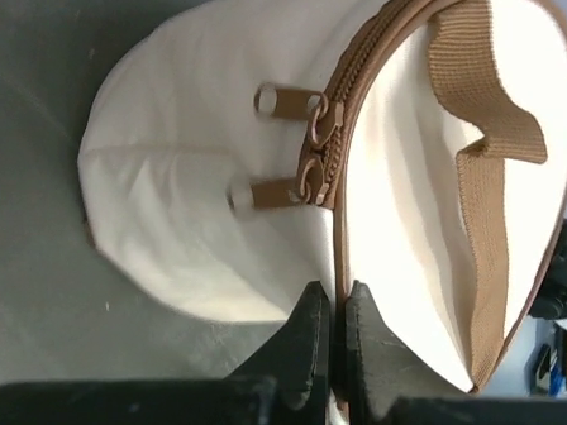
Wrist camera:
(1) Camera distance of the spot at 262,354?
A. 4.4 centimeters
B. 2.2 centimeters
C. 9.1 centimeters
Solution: C.
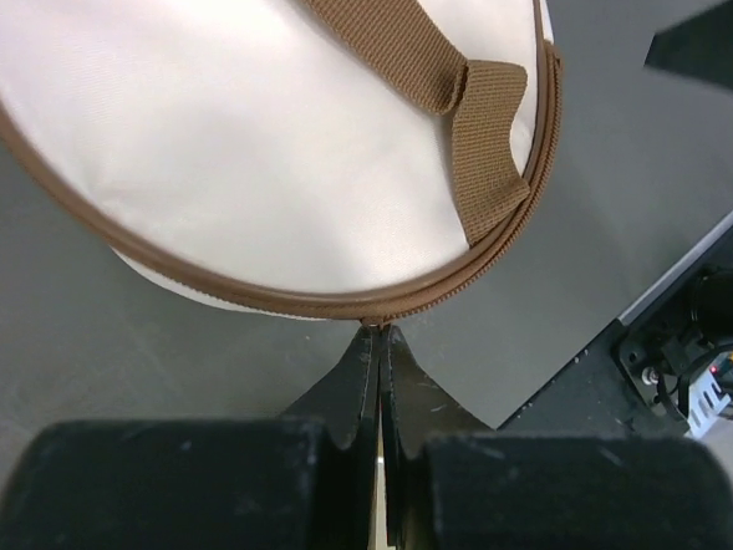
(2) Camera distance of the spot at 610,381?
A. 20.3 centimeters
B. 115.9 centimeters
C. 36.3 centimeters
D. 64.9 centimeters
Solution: C.
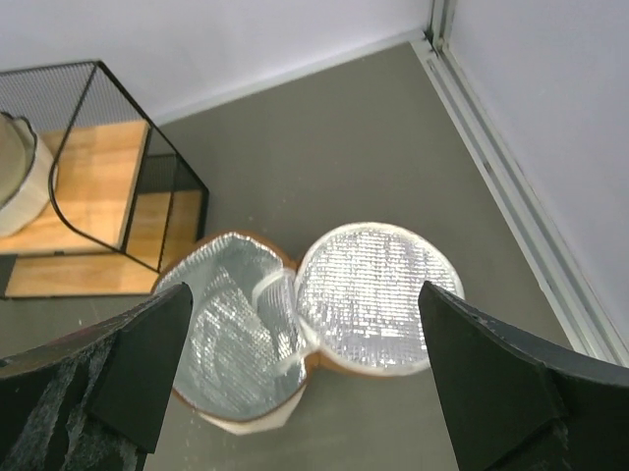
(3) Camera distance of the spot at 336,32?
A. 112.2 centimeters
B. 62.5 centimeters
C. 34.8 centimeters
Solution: B.
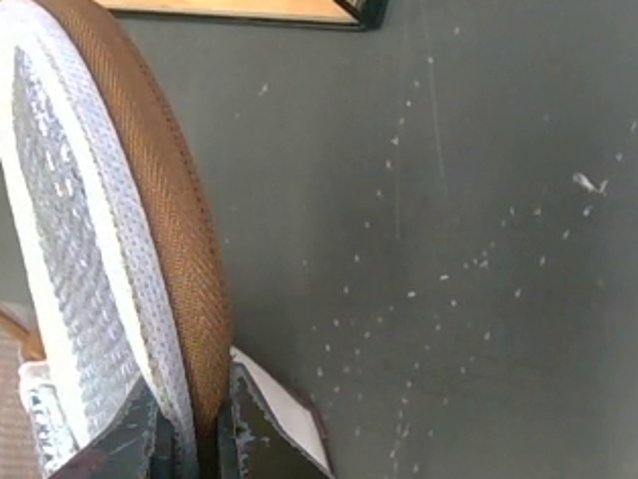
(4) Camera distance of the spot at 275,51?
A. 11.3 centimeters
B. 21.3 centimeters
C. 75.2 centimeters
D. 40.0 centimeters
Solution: D.
